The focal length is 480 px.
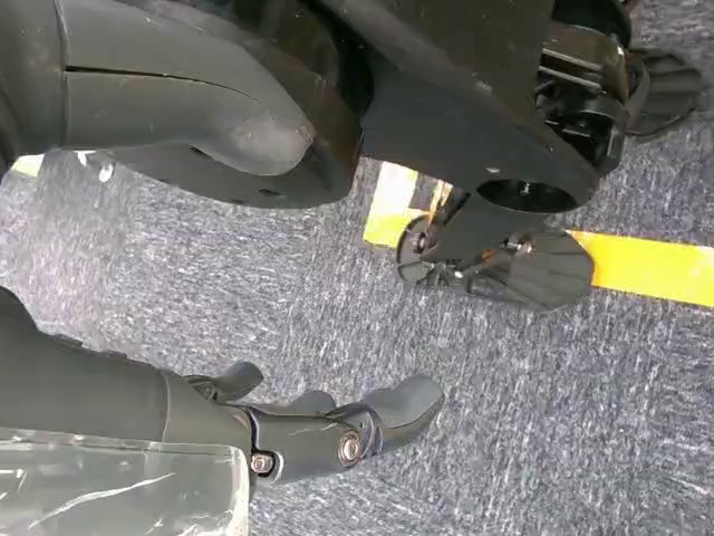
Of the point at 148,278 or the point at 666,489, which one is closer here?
the point at 666,489

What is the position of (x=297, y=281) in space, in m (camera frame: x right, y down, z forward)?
(-0.105, 0.024, 0.832)

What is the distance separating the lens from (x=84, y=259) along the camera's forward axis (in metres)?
1.144

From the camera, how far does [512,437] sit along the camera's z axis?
62.3 centimetres

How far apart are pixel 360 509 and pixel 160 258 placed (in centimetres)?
65.3

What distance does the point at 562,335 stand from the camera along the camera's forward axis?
0.620 metres

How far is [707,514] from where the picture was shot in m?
0.524

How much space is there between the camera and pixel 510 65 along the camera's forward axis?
17.4 cm

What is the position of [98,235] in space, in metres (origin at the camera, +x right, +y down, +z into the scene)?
(-0.637, -0.082, 1.135)

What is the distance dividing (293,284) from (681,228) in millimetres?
547

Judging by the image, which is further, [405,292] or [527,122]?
[405,292]

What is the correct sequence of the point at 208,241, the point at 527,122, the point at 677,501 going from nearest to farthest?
the point at 527,122 → the point at 677,501 → the point at 208,241

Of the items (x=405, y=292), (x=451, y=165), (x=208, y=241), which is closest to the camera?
(x=451, y=165)

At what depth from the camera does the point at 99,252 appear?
112.0cm

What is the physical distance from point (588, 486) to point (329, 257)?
47.6cm

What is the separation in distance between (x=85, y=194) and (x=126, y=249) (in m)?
0.260

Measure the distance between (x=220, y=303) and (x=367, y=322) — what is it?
1.043 ft

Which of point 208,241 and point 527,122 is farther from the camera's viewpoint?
point 208,241

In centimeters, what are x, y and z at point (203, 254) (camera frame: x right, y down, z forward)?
(-31.2, -2.8, 95.6)

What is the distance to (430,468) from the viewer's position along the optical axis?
2.173 feet

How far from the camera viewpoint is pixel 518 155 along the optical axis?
21.1cm

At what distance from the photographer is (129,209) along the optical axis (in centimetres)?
109.8

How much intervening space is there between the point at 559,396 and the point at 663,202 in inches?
10.28
